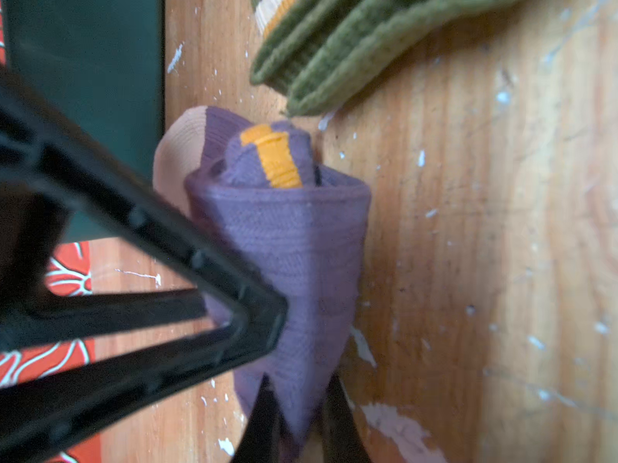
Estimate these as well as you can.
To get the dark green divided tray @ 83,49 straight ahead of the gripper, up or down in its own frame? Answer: Up.
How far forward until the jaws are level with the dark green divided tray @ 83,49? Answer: Roughly 13.2 cm.
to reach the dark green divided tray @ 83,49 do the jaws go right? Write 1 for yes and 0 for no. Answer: 0
